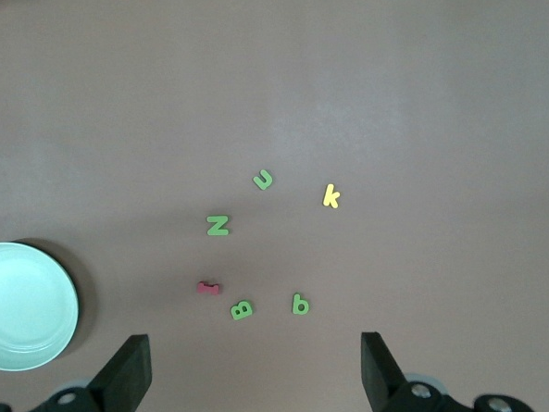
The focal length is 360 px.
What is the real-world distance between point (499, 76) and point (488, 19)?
8.2 centimetres

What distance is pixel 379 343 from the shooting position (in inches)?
5.21

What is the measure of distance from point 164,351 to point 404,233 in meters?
0.42

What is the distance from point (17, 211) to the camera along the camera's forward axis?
0.55 meters

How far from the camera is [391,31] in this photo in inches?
20.22

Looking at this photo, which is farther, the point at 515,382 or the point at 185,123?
the point at 515,382

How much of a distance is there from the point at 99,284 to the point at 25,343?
15.0cm

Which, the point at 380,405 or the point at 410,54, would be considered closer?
the point at 380,405

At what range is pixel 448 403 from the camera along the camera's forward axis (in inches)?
3.97

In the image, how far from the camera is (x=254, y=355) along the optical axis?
56.9 cm

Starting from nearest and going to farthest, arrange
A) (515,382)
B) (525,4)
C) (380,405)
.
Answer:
1. (380,405)
2. (525,4)
3. (515,382)

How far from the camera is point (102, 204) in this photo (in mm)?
544

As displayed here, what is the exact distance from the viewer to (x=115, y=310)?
562 millimetres

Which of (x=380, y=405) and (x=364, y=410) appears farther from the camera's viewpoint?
(x=364, y=410)

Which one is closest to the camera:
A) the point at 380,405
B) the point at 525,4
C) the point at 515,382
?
the point at 380,405

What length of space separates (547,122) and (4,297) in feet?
2.85

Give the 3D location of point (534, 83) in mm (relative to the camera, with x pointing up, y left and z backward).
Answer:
(181, -385, -519)

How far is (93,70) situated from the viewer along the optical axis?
523mm

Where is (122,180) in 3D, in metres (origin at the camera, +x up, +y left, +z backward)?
(0.039, 0.228, -0.539)

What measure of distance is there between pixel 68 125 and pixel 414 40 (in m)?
0.52

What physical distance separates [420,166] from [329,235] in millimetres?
173

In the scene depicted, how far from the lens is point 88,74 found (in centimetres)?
52.3

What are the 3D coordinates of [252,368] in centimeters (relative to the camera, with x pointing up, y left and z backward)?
(-26.1, 3.5, -57.1)
